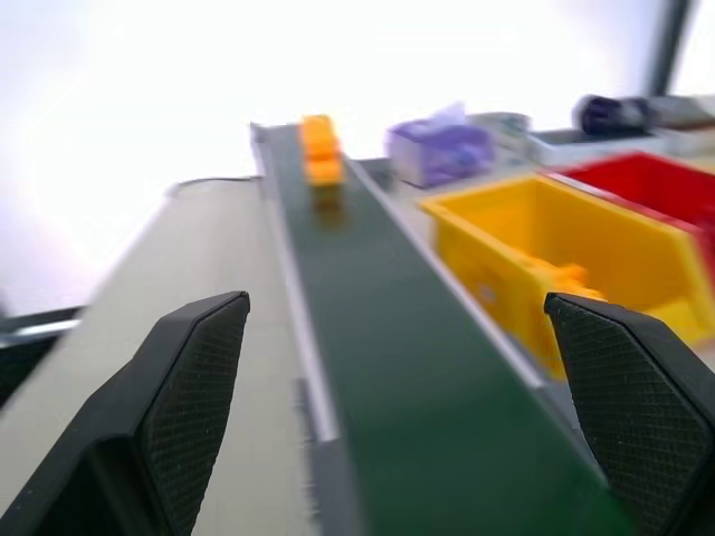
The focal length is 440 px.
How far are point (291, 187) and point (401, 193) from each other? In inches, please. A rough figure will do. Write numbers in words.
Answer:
eight inches
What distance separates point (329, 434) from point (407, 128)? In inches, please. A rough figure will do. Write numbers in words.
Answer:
twenty inches
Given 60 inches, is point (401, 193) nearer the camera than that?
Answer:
yes
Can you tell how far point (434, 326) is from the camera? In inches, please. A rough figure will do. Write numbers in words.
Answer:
eight inches
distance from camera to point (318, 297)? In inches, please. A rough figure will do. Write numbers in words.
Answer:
nine inches
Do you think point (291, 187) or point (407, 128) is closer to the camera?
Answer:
point (291, 187)
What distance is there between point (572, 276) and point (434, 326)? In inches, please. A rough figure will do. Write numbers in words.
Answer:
six inches
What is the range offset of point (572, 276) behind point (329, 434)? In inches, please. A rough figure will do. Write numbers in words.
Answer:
six inches
